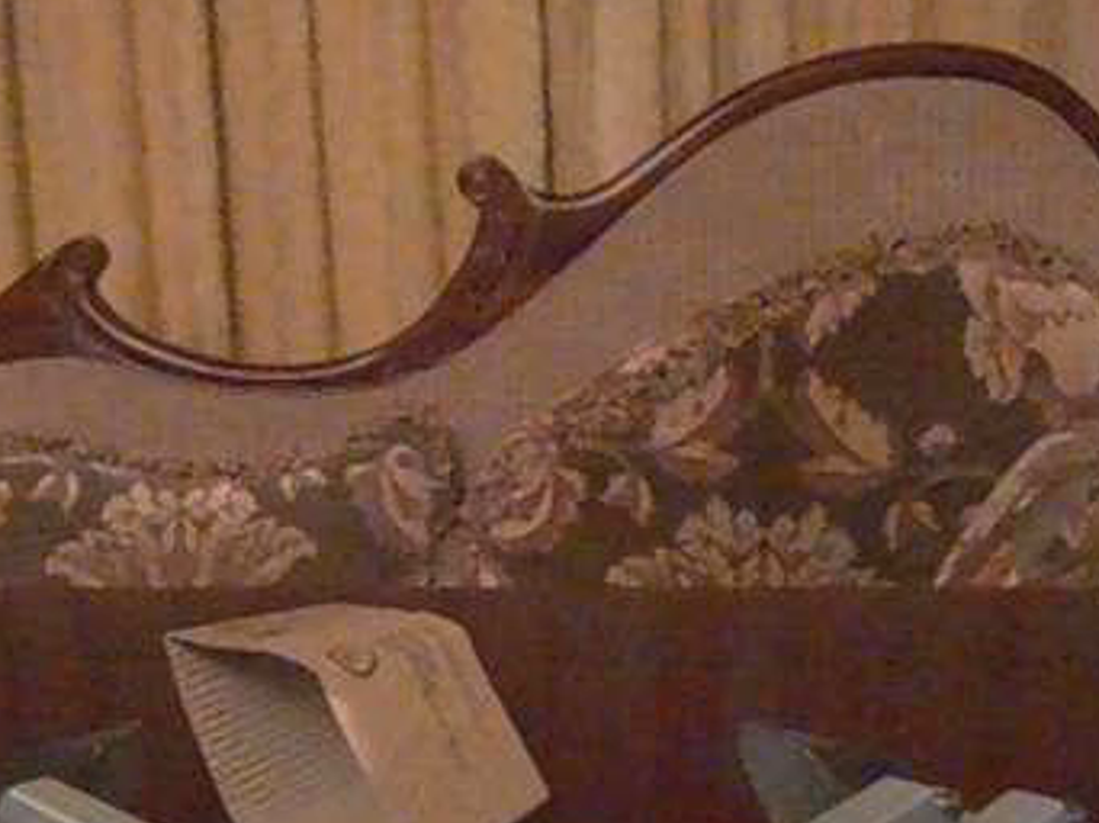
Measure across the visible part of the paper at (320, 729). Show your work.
Physical size ≈ 8.6 cm
Endpoints: (194, 729), (512, 729)
Apparent size = 512 − 194 = 318 px
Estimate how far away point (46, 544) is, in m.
1.490
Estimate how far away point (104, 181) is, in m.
2.238
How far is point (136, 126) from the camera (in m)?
2.207
